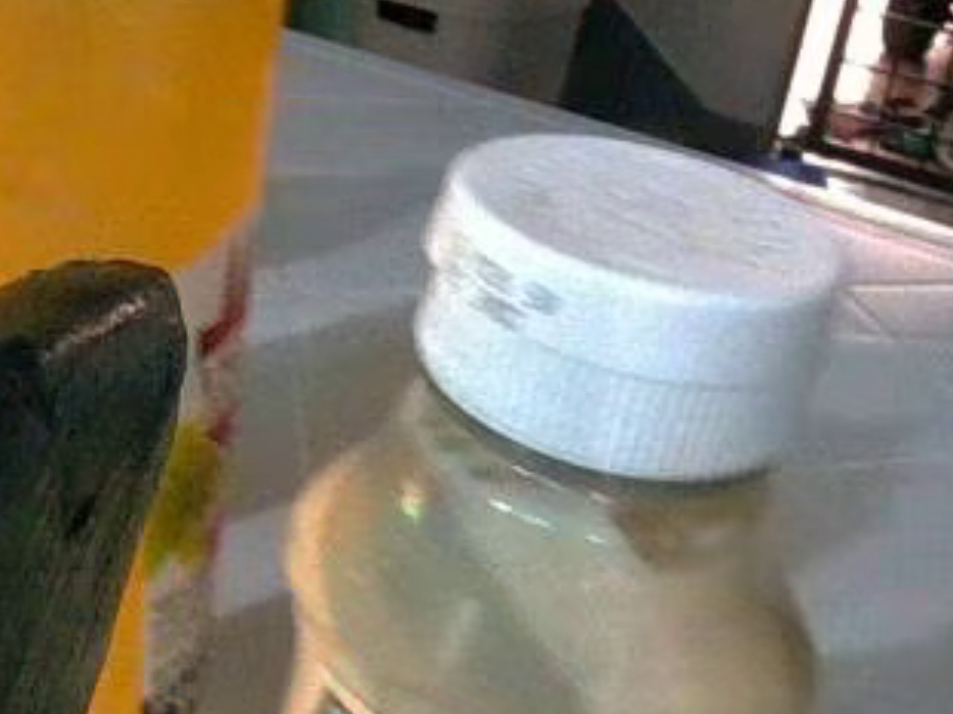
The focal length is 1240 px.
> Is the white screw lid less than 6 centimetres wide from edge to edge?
Yes.
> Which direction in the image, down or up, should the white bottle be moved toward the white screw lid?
Up.
